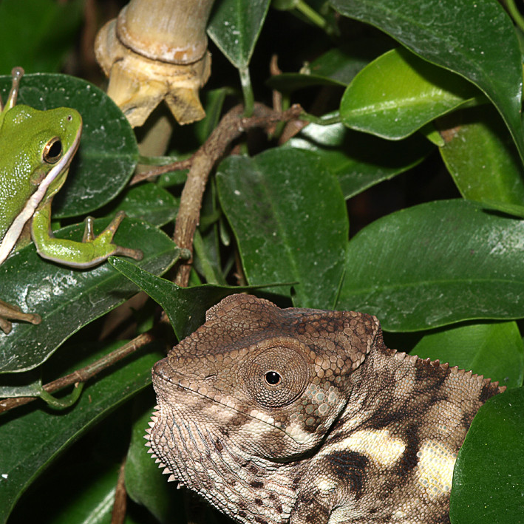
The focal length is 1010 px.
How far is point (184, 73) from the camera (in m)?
0.172
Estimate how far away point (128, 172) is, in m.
0.173
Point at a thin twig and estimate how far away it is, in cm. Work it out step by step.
Pixel: (208, 164)
Opposite edges: (175, 282), (256, 103)
Span in the image = sqrt((256 - 175)**2 + (282 - 103)**2) = 196 px
Real span ~ 3.4 cm
Distance = focal length * real span / span in the image = 1010 * 3.4 / 196 = 17.5 cm
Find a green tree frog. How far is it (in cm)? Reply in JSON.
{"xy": [4, 216], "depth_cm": 19.4}
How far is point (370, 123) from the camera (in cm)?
17.1
